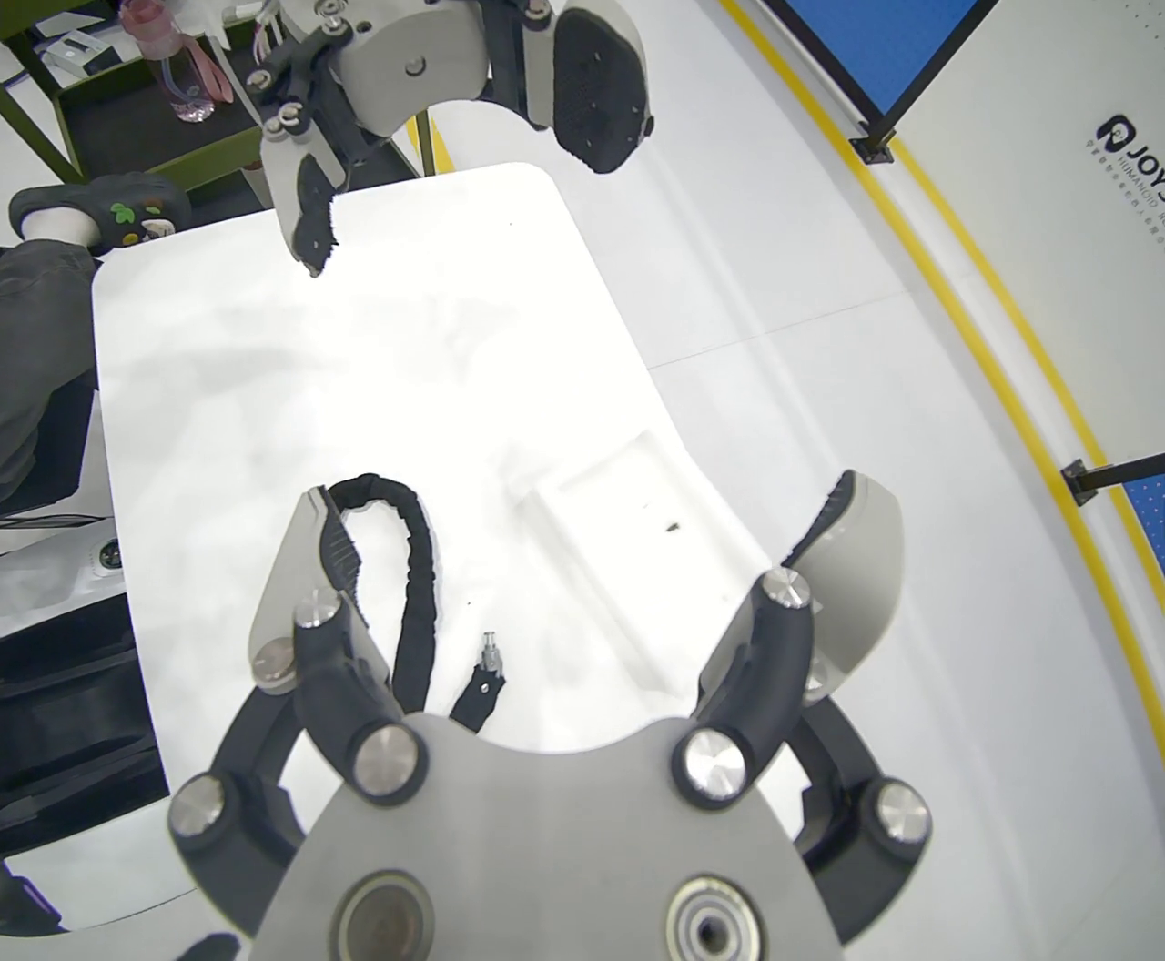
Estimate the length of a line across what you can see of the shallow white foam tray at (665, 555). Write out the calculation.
Actual span ≈ 16.6 cm
Edge pixels: (599, 602), (732, 512)
Apparent span = √((732 - 599)² + (602 - 512)²) = 161 px
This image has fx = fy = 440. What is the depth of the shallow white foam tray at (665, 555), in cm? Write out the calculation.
Depth = focal length · actual span / apparent span = 440 · 16.6 / 161 = 45.4 cm
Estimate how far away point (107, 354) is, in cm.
45.4
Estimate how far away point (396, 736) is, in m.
0.06
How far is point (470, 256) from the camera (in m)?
0.55
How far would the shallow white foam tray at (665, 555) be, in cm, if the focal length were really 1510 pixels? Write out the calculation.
Depth = focal length · actual span / apparent span = 1510 · 16.6 / 161 = 155.7 cm
